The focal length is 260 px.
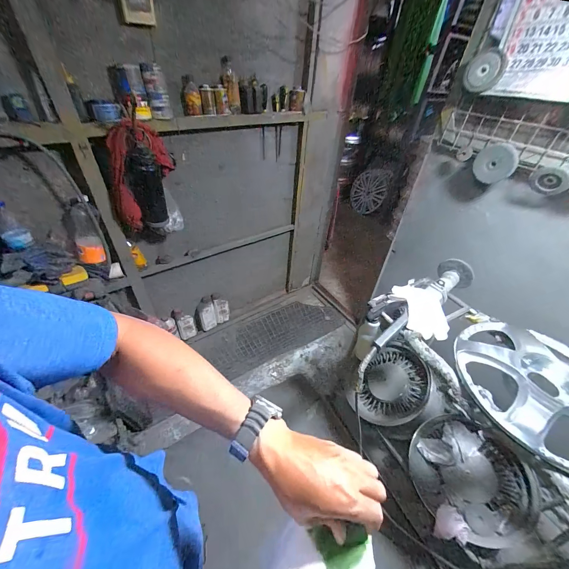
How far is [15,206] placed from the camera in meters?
0.853

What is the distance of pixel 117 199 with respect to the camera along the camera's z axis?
0.933 metres

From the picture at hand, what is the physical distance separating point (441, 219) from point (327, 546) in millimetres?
1163

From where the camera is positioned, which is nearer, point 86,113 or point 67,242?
point 86,113

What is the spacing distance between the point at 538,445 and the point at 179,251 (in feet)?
4.504

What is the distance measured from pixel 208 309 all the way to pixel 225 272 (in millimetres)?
242

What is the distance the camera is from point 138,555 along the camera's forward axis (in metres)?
0.246

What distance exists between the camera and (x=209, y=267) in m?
1.386

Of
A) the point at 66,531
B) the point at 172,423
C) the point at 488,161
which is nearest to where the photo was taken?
the point at 66,531

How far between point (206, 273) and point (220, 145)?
2.021 ft

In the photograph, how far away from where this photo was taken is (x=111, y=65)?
79.6 centimetres

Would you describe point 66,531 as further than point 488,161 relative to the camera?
No

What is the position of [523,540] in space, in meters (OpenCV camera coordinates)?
(0.721, 0.773, 0.790)

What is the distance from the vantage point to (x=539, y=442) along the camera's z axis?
22.71 inches

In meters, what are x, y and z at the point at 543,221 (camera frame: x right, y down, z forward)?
(0.848, -0.207, 0.857)

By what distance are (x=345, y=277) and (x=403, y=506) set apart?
1442 mm

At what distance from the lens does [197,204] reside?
123.6 cm

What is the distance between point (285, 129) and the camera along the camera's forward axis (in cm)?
127.6

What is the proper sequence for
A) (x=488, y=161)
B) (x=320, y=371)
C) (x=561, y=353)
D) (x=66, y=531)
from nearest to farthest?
(x=66, y=531), (x=561, y=353), (x=488, y=161), (x=320, y=371)

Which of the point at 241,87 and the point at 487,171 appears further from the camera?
the point at 241,87

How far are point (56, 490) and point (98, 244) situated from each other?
39.28 inches

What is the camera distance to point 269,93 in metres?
1.285

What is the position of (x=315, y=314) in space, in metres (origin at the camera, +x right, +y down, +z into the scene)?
(0.214, 0.205, 1.797)
